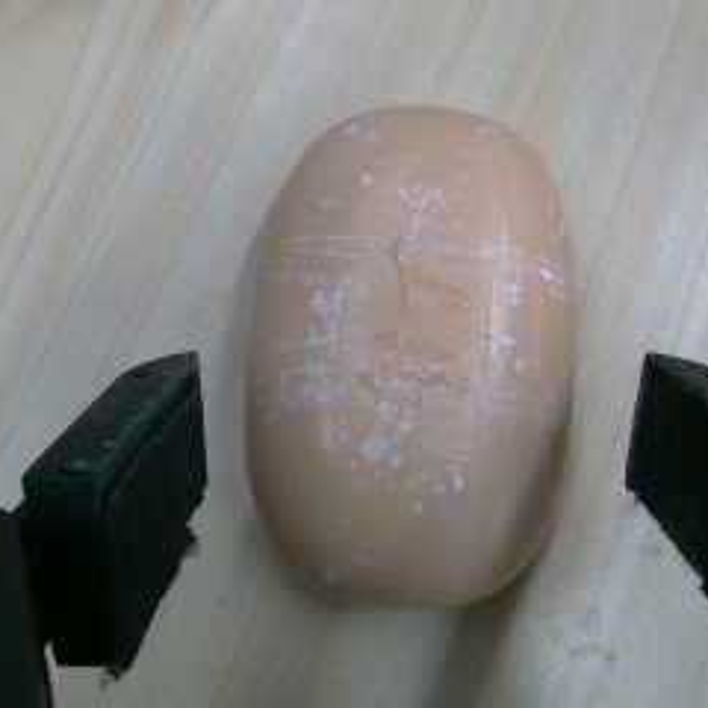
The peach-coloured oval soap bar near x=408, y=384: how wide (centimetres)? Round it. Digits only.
6
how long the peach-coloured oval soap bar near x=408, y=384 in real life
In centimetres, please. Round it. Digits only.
9
